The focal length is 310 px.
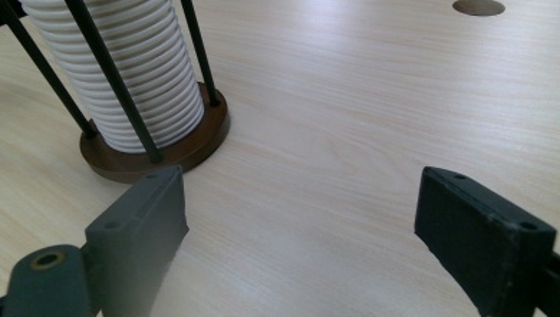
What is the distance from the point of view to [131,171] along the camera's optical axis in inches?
7.45

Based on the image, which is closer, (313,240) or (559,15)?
(313,240)

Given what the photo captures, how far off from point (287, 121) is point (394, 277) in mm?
128

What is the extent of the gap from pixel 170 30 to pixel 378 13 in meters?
0.26

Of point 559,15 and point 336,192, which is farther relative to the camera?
point 559,15

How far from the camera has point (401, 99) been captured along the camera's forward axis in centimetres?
23.9

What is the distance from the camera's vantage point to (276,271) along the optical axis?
151 mm

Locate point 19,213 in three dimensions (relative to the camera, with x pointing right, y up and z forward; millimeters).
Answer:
(-162, -34, 188)

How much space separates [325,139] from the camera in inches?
8.43

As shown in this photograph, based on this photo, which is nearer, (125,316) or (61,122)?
(125,316)

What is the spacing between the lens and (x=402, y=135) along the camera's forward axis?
212 millimetres

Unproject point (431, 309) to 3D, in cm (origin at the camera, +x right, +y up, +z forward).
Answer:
(6.6, -6.5, 13.5)

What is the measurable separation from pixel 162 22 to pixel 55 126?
152mm

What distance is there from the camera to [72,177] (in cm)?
20.6

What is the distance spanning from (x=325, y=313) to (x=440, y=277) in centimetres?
5.6

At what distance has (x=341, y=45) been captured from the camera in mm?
305

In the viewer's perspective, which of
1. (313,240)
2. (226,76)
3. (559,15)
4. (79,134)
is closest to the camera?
(313,240)

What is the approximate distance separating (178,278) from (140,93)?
0.10m

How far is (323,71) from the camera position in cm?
27.4

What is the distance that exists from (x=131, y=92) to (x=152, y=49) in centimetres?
2.7

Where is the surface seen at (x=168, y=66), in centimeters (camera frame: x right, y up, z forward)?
(-6.4, 5.3, 17.7)

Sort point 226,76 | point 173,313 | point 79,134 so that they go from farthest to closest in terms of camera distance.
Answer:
point 226,76, point 79,134, point 173,313

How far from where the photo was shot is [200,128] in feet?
0.70
